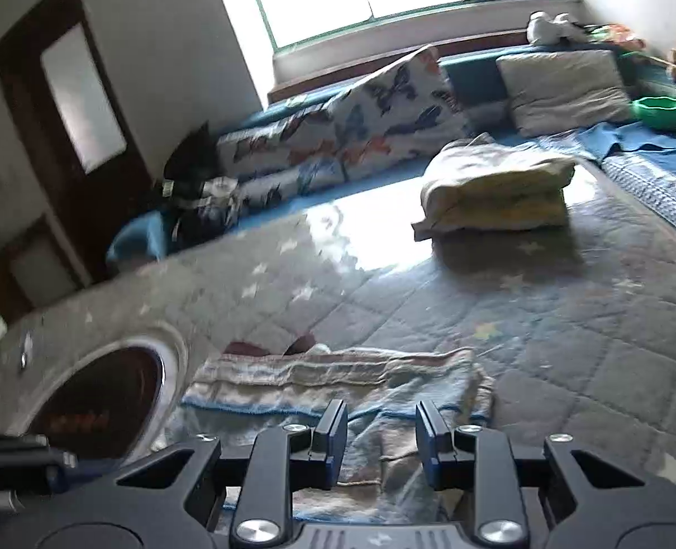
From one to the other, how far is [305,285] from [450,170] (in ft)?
0.614

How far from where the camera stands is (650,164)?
1.000 m

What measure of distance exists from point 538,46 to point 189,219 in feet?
6.020

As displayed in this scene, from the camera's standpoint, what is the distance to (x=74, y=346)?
49.9 centimetres

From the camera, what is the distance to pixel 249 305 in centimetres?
40.8

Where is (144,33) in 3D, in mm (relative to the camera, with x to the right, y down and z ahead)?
(-1101, -1351, 1822)

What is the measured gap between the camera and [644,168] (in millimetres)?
997

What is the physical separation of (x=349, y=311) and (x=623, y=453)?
0.761ft

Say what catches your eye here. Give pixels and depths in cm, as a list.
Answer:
- grey star-patterned quilted mat (603, 325): 22.6 cm

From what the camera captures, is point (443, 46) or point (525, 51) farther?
point (443, 46)

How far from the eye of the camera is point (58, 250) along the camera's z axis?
8.458ft

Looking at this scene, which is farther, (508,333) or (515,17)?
(515,17)

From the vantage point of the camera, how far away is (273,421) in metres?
0.228

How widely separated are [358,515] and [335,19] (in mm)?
2907

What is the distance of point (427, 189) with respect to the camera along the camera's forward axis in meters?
0.388

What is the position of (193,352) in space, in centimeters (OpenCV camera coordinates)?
(-14.0, 7.3, 37.5)

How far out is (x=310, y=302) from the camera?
14.60 inches

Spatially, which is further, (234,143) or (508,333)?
(234,143)
